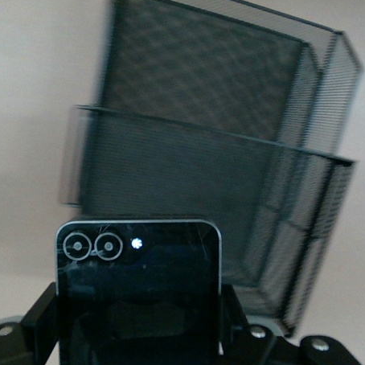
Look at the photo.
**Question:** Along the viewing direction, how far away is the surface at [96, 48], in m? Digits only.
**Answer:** 0.367

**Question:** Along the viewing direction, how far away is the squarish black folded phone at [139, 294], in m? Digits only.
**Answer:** 0.140

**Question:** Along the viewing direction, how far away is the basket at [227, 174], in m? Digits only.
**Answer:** 0.407

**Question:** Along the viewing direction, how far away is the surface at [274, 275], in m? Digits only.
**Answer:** 0.383

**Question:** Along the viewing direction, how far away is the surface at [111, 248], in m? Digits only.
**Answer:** 0.137

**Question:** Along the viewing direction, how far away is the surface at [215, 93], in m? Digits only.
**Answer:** 0.408

